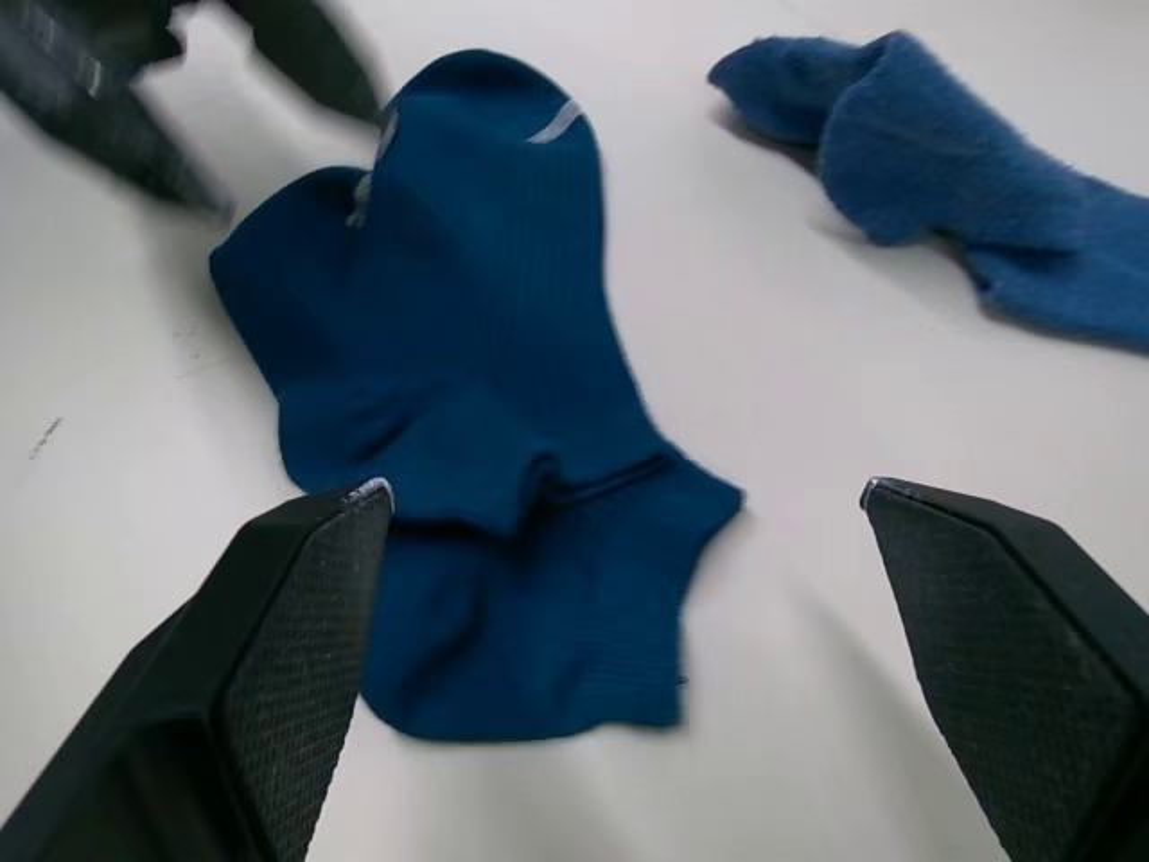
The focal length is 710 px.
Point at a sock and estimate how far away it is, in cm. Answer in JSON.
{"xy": [433, 342], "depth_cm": 20.0}
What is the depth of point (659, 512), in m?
0.171
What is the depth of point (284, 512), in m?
0.080
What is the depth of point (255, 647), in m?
0.061
